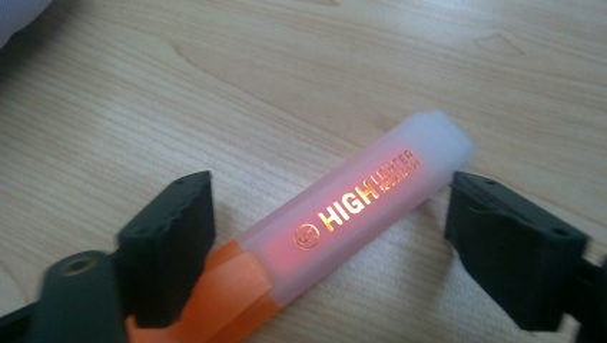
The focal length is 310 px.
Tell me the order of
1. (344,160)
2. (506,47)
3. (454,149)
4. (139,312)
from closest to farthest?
(139,312) → (454,149) → (344,160) → (506,47)

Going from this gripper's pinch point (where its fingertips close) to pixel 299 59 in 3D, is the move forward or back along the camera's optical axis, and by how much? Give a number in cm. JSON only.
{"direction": "forward", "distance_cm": 1.9}

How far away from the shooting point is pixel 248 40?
5.30 inches

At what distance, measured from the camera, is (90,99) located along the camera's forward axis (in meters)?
0.122

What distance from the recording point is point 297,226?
0.295ft

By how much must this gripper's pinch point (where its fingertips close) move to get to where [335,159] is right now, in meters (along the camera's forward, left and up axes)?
(0.002, -0.003, 0.011)

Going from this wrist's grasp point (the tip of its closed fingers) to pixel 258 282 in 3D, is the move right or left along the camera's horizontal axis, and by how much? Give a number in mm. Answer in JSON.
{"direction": "left", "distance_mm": 20}

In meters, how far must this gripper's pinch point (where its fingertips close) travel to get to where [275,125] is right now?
0.032

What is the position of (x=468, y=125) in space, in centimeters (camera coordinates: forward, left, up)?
(12.1, -6.5, 1.8)

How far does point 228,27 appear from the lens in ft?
0.450

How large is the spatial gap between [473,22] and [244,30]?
0.340ft

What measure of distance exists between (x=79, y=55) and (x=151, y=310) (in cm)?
12.1

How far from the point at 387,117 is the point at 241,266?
7.9 centimetres

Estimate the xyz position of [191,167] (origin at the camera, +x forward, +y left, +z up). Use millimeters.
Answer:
(112, 40, 1)

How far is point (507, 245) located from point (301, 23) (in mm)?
118

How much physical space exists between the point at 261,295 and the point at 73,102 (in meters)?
0.109

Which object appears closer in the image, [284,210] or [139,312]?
[139,312]

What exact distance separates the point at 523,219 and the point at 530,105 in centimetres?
8.6

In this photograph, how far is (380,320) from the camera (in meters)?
0.094

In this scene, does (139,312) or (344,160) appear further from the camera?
(344,160)

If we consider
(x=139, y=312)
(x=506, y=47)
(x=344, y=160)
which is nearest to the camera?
(x=139, y=312)

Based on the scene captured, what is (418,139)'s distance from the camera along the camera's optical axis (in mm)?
95

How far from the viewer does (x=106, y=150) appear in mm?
114

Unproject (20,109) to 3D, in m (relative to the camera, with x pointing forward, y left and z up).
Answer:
(0.120, 0.110, 0.024)

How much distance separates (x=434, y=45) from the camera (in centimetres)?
13.5

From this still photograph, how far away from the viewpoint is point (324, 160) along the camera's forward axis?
114 mm

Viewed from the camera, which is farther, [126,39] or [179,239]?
[126,39]
